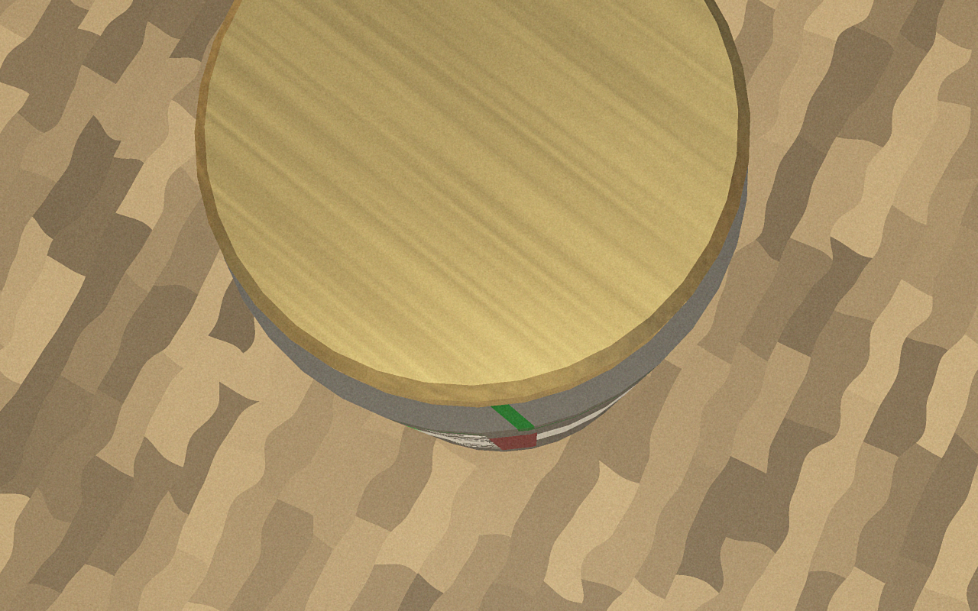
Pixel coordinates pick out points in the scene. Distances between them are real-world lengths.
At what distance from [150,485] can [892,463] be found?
198 millimetres

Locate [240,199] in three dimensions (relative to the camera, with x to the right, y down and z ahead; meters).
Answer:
(-0.033, -0.014, 0.142)

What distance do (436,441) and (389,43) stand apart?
158mm

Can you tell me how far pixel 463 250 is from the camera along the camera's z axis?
0.458ft

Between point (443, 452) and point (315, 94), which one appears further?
point (443, 452)

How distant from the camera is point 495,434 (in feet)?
0.541

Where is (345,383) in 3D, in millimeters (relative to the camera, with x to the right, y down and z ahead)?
(-21, 11, 155)

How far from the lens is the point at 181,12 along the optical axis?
0.308 meters

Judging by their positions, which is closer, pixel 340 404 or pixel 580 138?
pixel 580 138

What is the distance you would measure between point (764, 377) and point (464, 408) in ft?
0.500

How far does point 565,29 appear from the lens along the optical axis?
144mm

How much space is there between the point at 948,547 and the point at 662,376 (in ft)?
0.280

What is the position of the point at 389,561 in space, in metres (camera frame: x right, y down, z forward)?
(-0.026, 0.068, 0.281)

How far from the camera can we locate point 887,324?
285 millimetres

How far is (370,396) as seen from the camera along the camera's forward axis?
15.5 cm

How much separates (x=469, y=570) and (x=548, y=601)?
2.2cm

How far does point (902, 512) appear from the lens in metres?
0.277

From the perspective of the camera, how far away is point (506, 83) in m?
0.143

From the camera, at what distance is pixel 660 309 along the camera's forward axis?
13.8 cm

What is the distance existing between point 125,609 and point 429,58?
0.655ft
